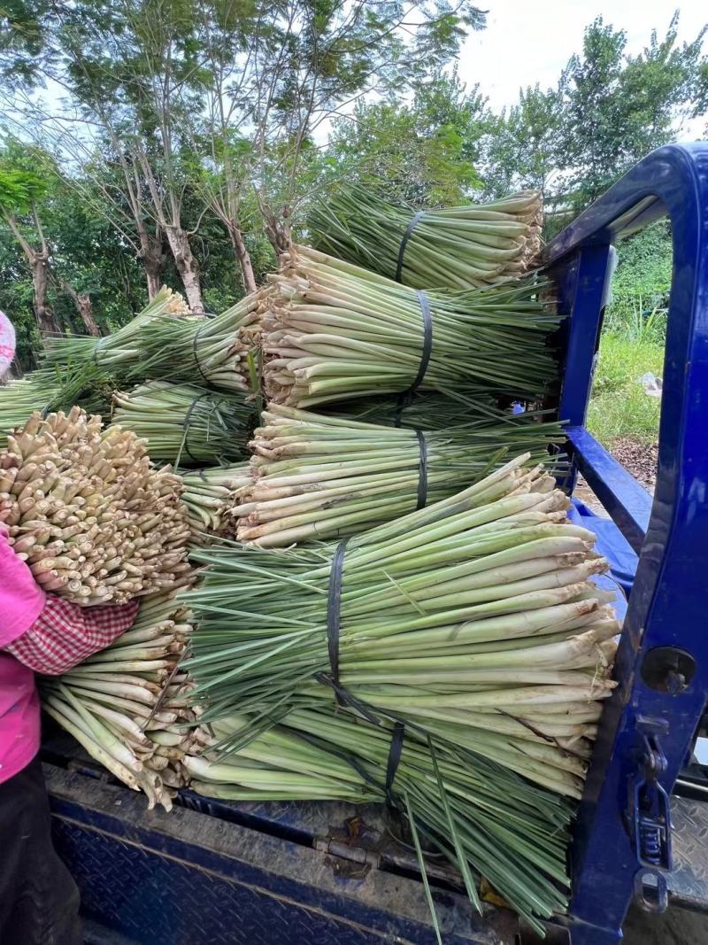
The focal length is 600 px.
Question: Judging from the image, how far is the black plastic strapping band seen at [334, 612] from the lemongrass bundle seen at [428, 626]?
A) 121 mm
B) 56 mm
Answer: A

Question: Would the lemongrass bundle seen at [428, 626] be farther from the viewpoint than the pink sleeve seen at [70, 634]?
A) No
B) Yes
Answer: A

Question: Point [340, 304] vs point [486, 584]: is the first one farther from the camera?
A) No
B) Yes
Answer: B

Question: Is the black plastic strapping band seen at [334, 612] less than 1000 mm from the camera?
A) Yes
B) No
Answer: A

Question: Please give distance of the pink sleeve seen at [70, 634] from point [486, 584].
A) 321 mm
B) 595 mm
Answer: B

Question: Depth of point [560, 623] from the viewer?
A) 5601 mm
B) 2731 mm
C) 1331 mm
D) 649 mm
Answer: D

